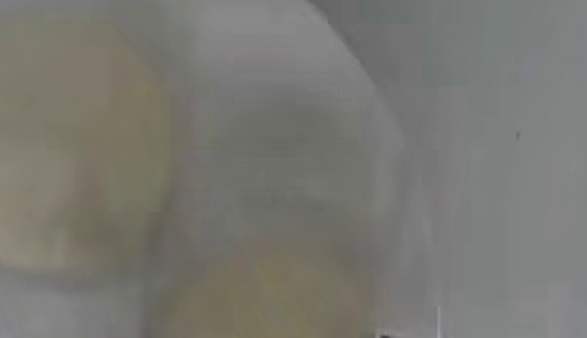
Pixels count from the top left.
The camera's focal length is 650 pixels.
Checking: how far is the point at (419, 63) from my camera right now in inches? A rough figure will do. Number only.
11

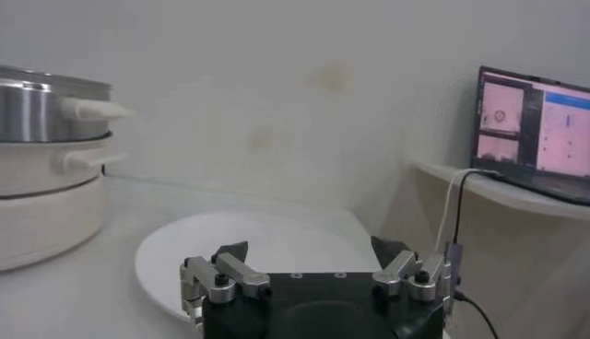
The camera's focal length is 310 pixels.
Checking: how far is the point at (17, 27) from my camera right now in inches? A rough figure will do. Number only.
26

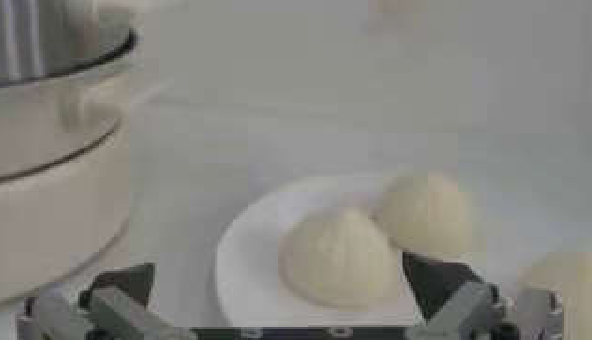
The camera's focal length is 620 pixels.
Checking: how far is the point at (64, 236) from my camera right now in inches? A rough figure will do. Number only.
16

